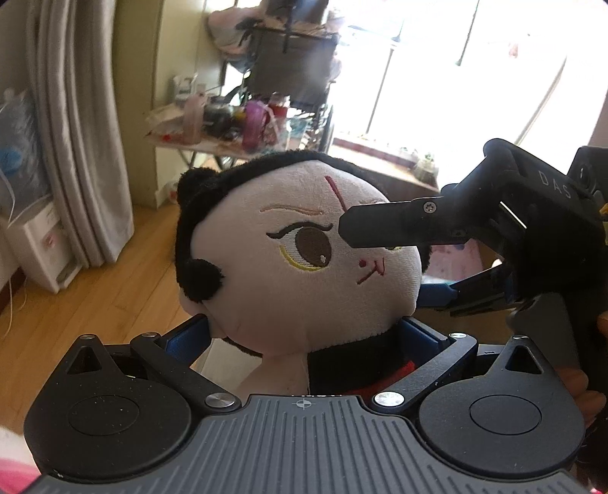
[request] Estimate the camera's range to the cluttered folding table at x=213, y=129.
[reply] 83.5 centimeters.
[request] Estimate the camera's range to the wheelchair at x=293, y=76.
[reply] 111.0 centimeters.
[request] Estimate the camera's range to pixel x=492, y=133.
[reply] 124.5 centimeters.
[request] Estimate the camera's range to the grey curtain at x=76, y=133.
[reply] 56.7 centimeters.
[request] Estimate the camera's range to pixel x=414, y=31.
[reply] 145.1 centimeters.
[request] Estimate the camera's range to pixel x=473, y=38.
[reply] 131.7 centimeters.
